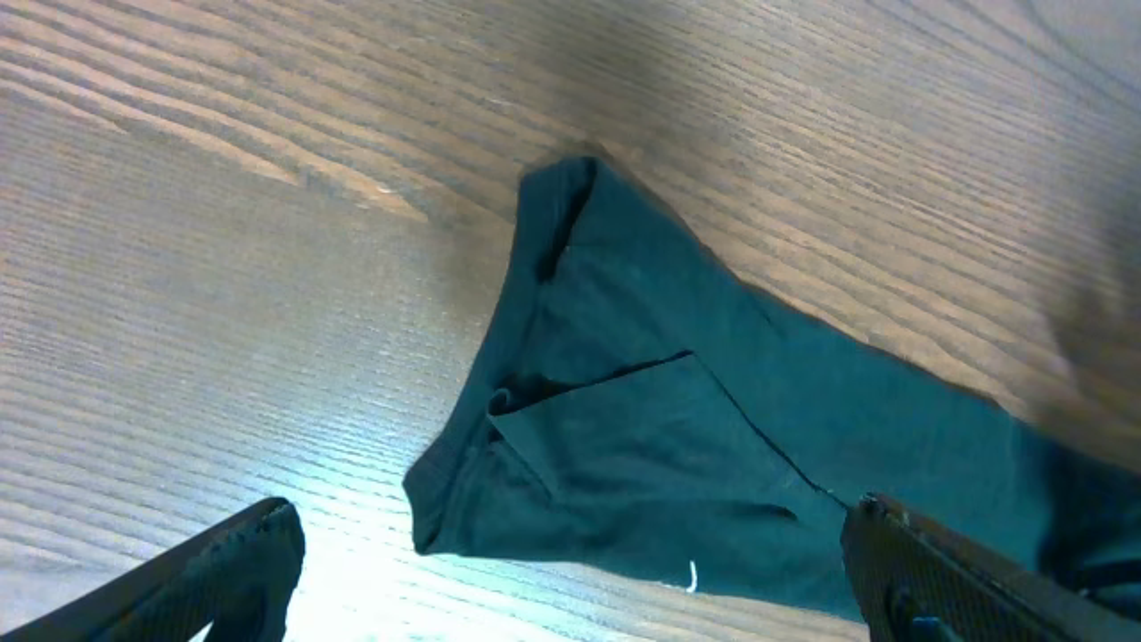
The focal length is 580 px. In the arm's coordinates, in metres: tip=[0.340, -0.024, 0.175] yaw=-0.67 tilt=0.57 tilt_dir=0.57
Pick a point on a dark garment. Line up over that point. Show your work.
Dark garment: at (674, 427)
Going straight down, the gripper lands at: (492, 424)
Gap right in the picture ≈ 0.091 m
Gap up in the picture ≈ -0.002 m
Picture right, in the arm's axes = (cos(yaw), sin(yaw)) = (cos(-0.67), sin(-0.67)) = (0.784, -0.621)
Picture up, in the arm's axes = (-sin(yaw), cos(yaw)) = (0.621, 0.784)
Move = gap right × picture right + gap up × picture up = 0.091 × (0.784, -0.621) + (-0.002) × (0.621, 0.784) = (0.070, -0.058) m
New position = tip + move = (0.340, -0.024) + (0.070, -0.058) = (0.410, -0.082) m
Length of the move = √(0.070² + (-0.058)²) = 0.091 m
Lined up before moving (within 0.02 m)? 0.091 ≥ 0.02, so no
